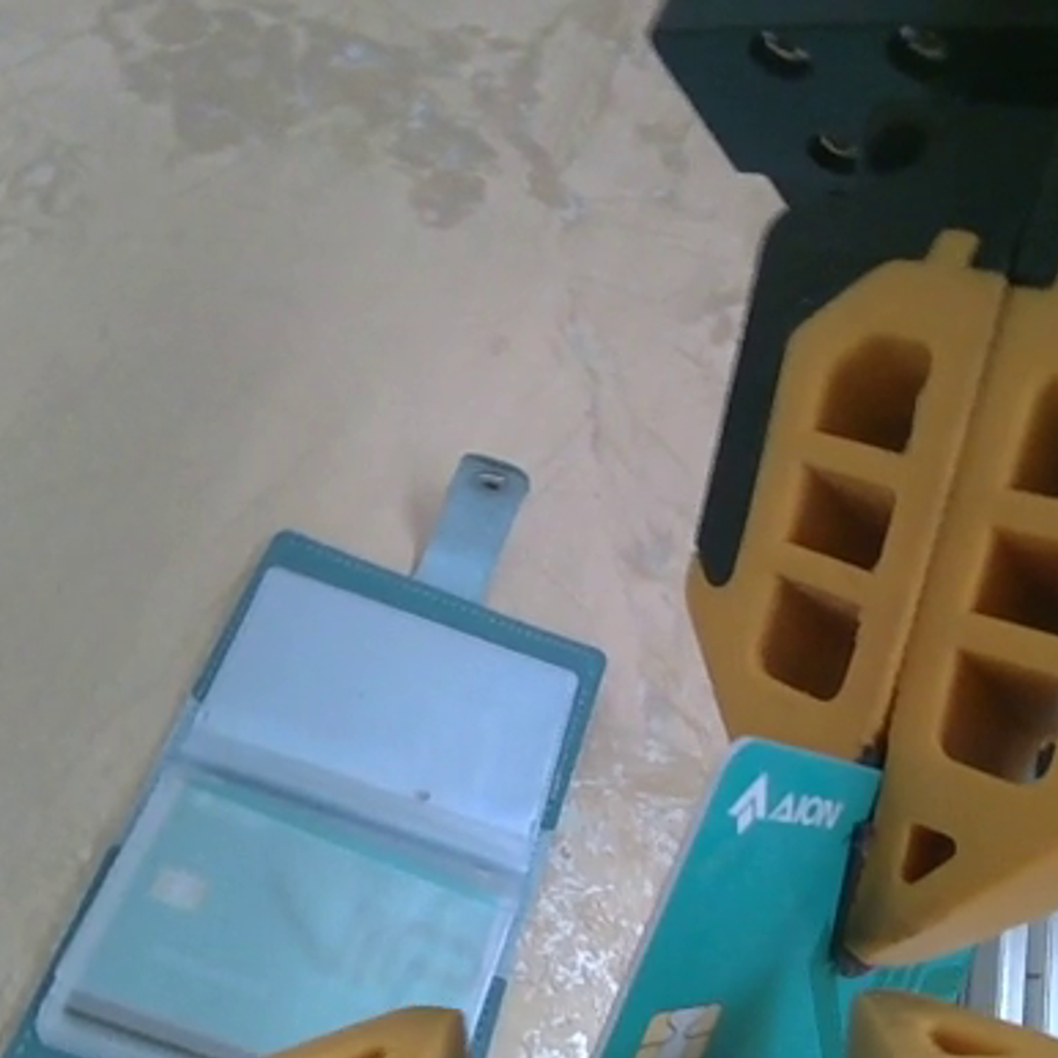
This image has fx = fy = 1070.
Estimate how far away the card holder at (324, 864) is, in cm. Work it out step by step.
Real size ≈ 10.3 cm
Edge pixels: (171, 736), (524, 913)
Size in pixels = √((524 - 171)² + (913 - 736)²) = 395 px
Depth = focal length × real size / size in pixels = 1070 × 10.3 / 395 = 27.9 cm
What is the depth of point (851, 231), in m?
0.100
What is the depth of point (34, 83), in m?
0.355
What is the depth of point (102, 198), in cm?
34.5
